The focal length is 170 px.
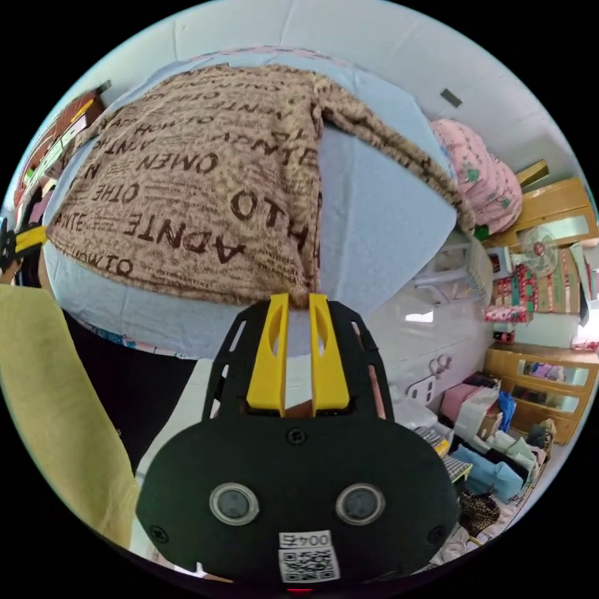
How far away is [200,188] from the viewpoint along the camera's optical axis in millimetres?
175

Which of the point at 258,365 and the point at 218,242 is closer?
the point at 258,365

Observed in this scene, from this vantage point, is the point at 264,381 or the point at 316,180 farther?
the point at 316,180

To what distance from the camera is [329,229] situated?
208 mm

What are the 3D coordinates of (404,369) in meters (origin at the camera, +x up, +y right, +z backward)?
(-0.560, 0.855, -1.203)

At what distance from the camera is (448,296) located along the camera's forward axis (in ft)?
3.74

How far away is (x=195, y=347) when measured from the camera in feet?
0.58

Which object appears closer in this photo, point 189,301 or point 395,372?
point 189,301

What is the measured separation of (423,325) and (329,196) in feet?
4.81

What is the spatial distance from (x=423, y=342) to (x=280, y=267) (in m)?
1.56

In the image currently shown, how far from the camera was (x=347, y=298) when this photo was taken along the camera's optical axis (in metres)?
0.21

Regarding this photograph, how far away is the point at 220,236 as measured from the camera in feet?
0.59

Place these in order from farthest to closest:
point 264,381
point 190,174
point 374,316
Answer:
point 374,316 → point 190,174 → point 264,381

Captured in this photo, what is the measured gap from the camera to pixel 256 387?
0.06 m

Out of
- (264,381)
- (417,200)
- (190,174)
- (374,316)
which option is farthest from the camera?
(374,316)

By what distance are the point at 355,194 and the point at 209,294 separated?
0.790ft

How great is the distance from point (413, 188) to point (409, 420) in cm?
105.5

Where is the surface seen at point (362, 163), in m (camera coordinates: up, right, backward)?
(0.233, 0.105, -0.226)

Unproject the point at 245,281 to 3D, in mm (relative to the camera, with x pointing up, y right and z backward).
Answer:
(22, -61, -185)

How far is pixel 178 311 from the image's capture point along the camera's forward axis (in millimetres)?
174

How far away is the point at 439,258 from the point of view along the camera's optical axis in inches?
44.19

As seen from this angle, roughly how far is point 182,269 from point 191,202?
89 millimetres

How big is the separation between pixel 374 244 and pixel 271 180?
0.537 ft
